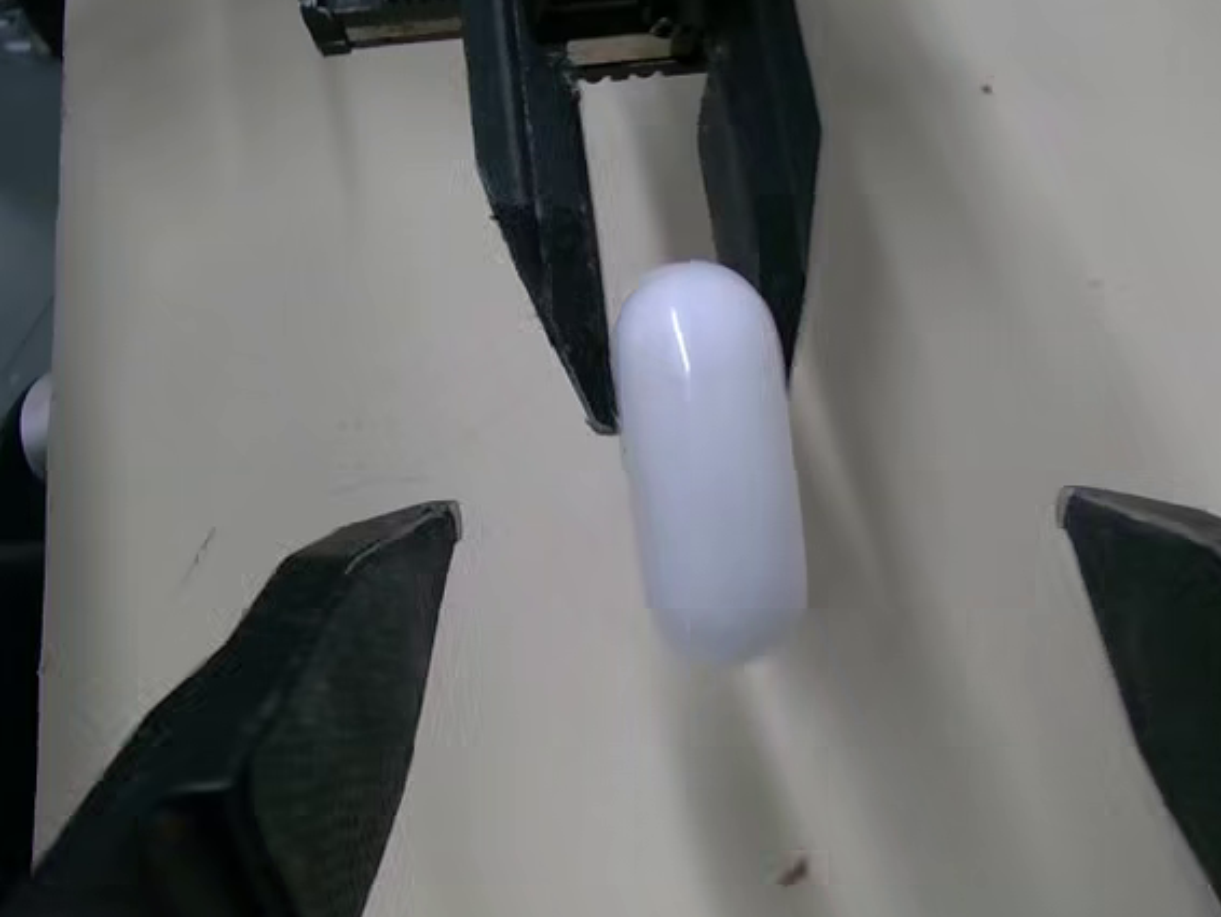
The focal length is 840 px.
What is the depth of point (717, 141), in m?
0.14
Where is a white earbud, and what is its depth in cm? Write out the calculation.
Pixel: (697, 350)
Endpoints: (688, 265), (731, 661)
Apparent size = √((731 − 688)² + (661 − 265)²) = 398 px
Real size ≈ 4.6 cm
Distance = focal length × real size ÷ apparent size = 840 × 4.6 ÷ 398 = 9.7 cm
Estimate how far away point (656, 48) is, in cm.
13.8
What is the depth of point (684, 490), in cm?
9.2
